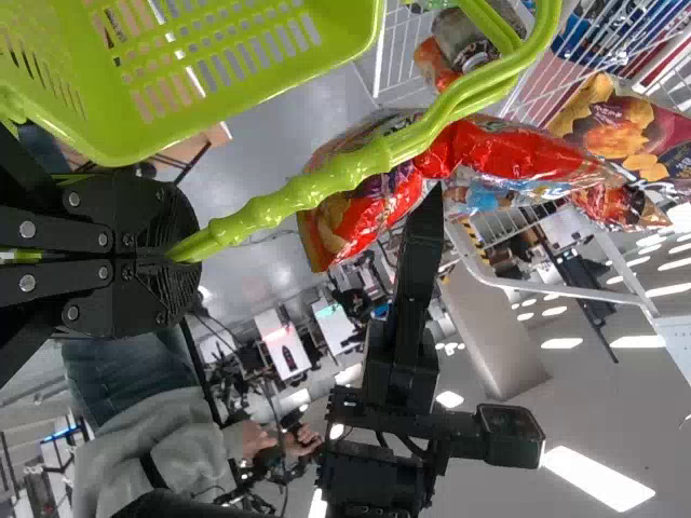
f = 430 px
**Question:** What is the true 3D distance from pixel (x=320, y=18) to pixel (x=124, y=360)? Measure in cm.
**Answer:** I'd say 103.8 cm.

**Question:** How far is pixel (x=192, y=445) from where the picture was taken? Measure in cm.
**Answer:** Approximately 104.7 cm.

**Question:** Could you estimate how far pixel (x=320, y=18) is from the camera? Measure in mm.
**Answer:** Pixel (x=320, y=18) sits about 327 mm away.

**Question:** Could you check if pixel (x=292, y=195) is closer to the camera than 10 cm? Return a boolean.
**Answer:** False

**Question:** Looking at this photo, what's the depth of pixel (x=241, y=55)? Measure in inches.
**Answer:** Depth: 13.0 in.

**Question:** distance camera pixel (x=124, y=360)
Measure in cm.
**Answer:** Approximately 108.2 cm.

